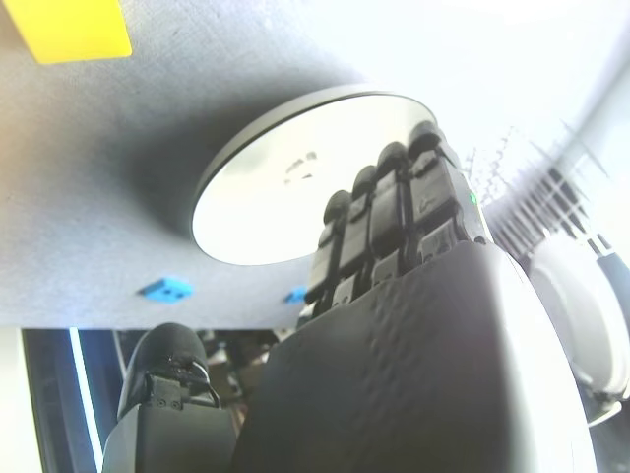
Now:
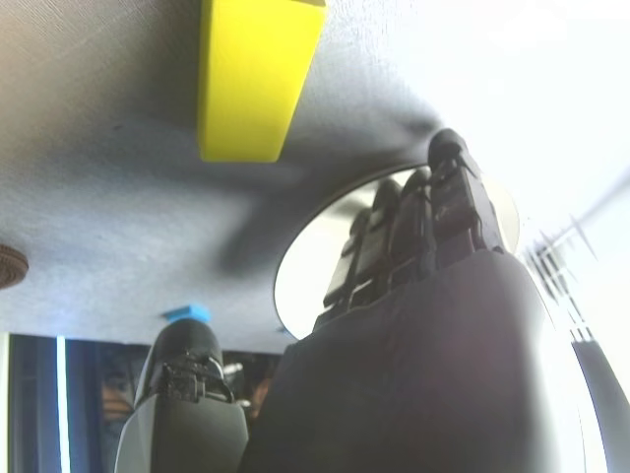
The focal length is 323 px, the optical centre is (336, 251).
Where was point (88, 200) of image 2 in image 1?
out of view
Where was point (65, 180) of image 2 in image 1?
out of view
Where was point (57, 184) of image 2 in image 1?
out of view
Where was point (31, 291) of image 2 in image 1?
out of view
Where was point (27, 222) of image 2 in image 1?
out of view
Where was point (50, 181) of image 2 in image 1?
out of view
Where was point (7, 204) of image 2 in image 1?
out of view
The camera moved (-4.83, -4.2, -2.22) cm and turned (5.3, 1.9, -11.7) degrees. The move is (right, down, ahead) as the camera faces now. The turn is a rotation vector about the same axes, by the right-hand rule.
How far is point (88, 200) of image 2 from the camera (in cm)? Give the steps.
Same point in image 1: out of view, so can't triangulate
Estimated depth ≈ 13.9 cm
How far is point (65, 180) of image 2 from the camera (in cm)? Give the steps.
Same point in image 1: out of view, so can't triangulate
Estimated depth ≈ 12.6 cm
